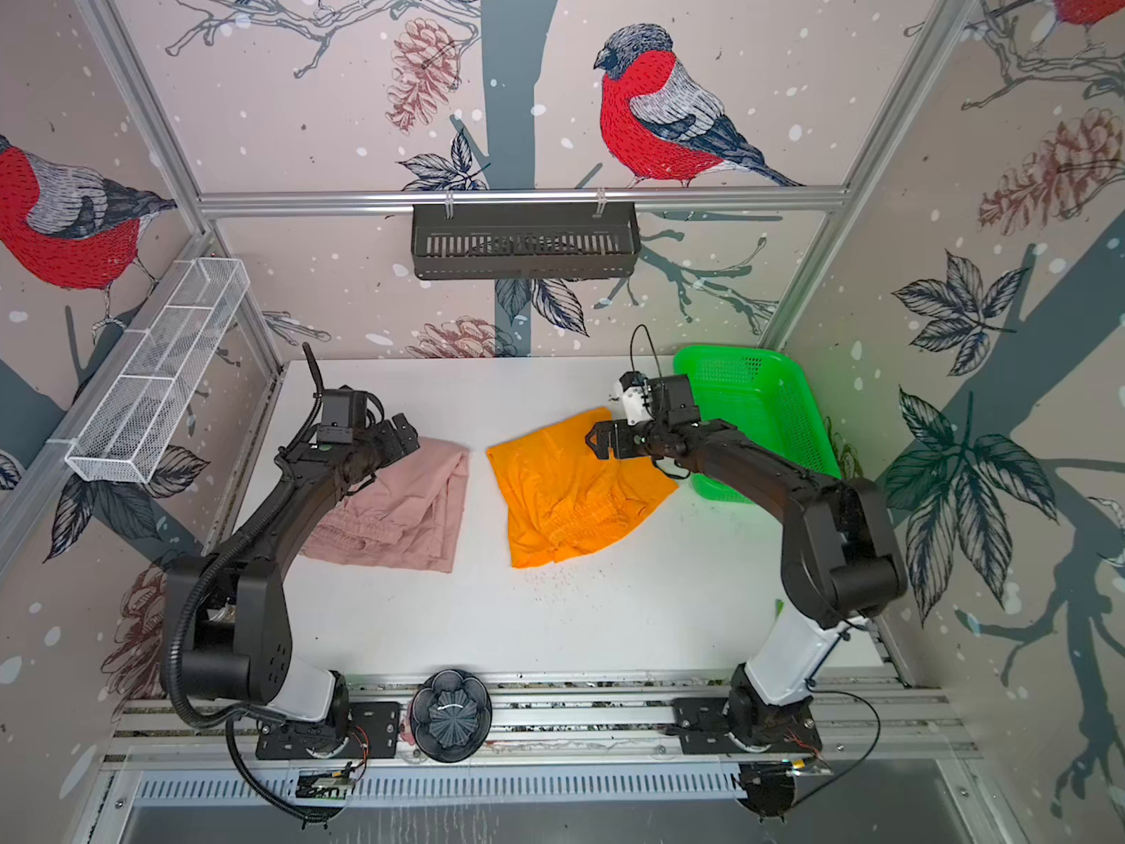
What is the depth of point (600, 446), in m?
0.870
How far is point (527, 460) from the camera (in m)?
0.994
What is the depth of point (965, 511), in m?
0.720
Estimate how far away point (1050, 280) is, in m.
0.597
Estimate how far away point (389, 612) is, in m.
0.876
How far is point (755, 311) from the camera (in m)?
1.171
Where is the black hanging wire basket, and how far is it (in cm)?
(467, 245), 107.6 cm
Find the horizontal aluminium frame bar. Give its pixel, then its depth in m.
(214, 202), 0.929 m
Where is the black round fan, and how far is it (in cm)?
(451, 710), 75.2 cm
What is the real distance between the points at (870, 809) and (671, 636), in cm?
31.2
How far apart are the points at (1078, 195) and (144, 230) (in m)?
1.256
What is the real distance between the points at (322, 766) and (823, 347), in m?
1.143
